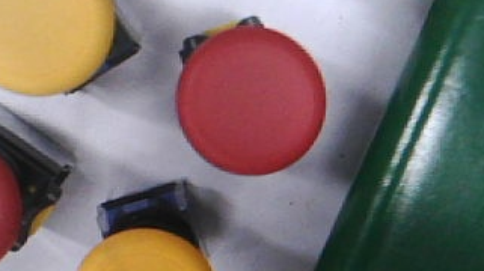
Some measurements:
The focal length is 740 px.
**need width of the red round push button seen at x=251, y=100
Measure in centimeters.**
about 3.7 cm

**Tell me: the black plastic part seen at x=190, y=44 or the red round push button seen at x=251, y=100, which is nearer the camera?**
the red round push button

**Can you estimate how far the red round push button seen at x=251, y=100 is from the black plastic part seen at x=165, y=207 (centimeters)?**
about 6.7 cm

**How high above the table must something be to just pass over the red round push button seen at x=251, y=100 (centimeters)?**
about 7.5 cm

